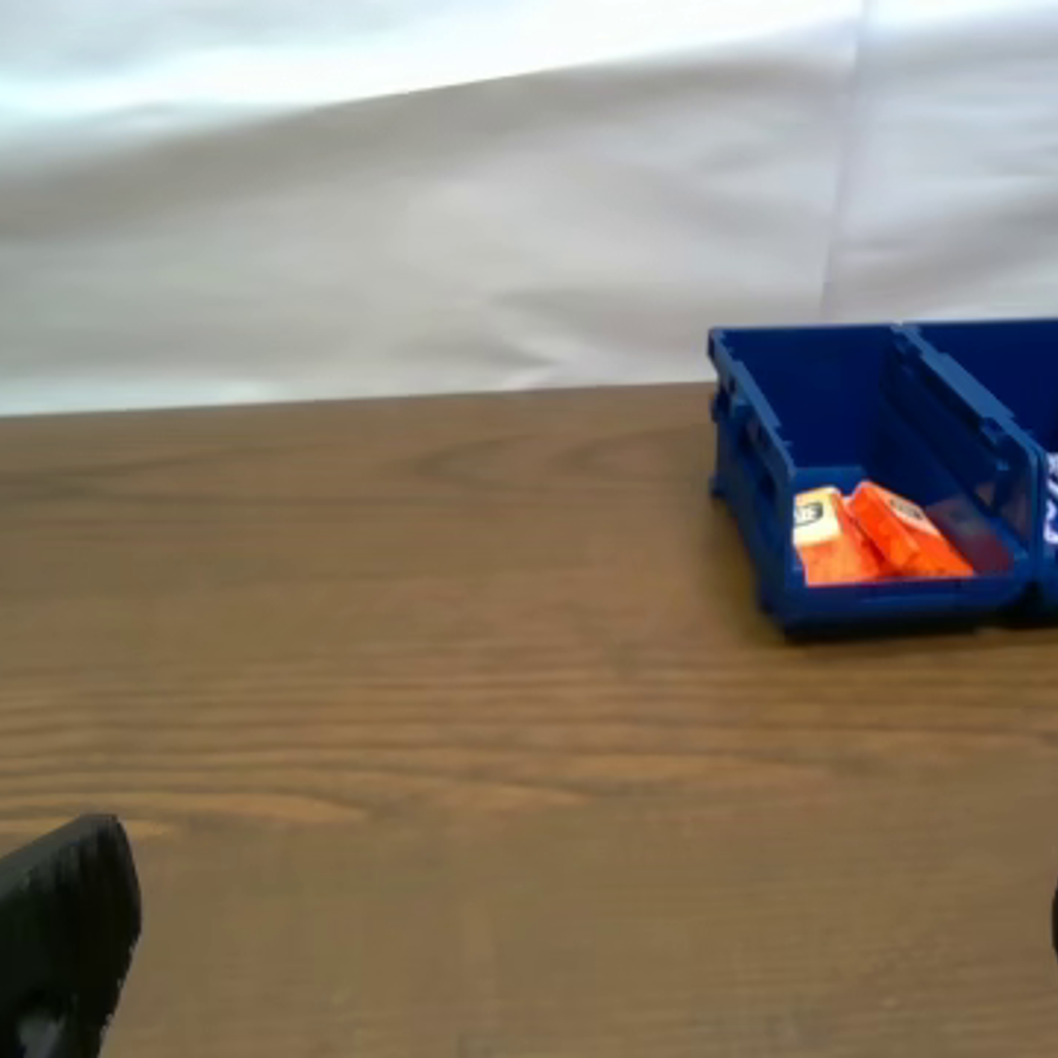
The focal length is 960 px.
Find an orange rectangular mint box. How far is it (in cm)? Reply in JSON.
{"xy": [921, 556], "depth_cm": 38.4}
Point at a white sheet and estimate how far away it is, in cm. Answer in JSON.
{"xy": [51, 204], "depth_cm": 52.9}
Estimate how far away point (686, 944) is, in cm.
27.7
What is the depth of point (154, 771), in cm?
33.7
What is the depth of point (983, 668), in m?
0.380
